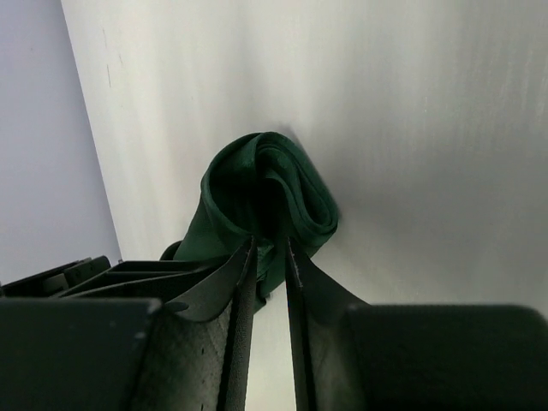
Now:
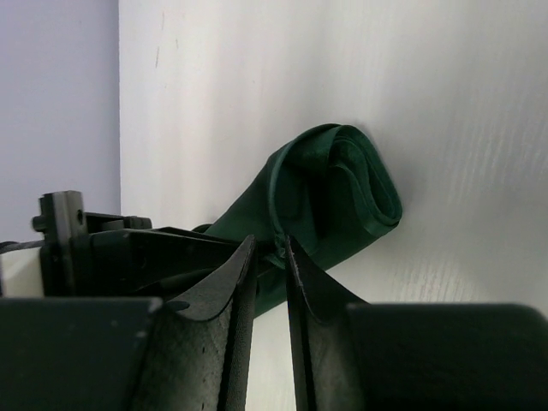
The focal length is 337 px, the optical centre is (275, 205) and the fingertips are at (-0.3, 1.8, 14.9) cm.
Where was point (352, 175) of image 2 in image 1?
[285, 185]
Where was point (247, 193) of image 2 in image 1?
[200, 211]
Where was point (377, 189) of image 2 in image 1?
[310, 196]
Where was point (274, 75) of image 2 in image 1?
[209, 90]
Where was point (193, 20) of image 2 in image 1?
[129, 35]
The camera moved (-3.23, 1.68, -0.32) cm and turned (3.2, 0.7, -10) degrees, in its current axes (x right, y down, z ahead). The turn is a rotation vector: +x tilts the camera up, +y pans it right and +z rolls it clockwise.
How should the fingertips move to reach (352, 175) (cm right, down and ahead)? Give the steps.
Same point in image 1: (285, 185)
Lens distortion: small
Without the rotation = (285, 185) rotated by (-3.2, -0.7, 10) degrees = (283, 205)
Parallax in x = 283 - 352 = -69 px
Pixels from centre = 283 - 275 = 8 px
Depth = (focal length · move right - pixels from centre · move ahead) / parallax = (337 · (-3.23) - 8 · (-0.32)) / (-69) = (-1088.51 - (-2.56)) / (-69) = -1085.95 / (-69) = 15.7 cm
Right of the camera = (x - centre x) · depth / focal length = (352 - 275) · 15.7 / 337 = 3.6 cm
Down from the camera = (y - centre y) · depth / focal length = (175 - 205) · 15.7 / 337 = -1.4 cm
From the fingertips = (right, down, depth) - fingertips = (3.6, -1.4, 15.7) - (-0.3, 1.8, 14.9) = (3.9, -3.2, 0.8) cm
Between the fingers? no
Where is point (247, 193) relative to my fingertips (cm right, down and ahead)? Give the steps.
Same point in image 1: (200, 211)
Lens distortion: small
Without the rotation = (200, 211) rotated by (-3.2, -0.7, 10) degrees = (194, 216)
Parallax in x = 194 - 247 = -53 px
Pixels from centre = 194 - 275 = -81 px
Depth = (focal length · move right - pixels from centre · move ahead) / parallax = (337 · (-3.23) - (-81) · (-0.32)) / (-53) = (-1088.51 - 25.92) / (-53) = -1114.43 / (-53) = 21.0 cm
Right of the camera = (x - centre x) · depth / focal length = (247 - 275) · 21.0 / 337 = -1.7 cm
Down from the camera = (y - centre y) · depth / focal length = (193 - 205) · 21.0 / 337 = -0.7 cm
From the fingertips = (right, down, depth) - fingertips = (-1.7, -0.7, 21.0) - (-0.3, 1.8, 14.9) = (-1.4, -2.5, 6.1) cm
Between the fingers? no
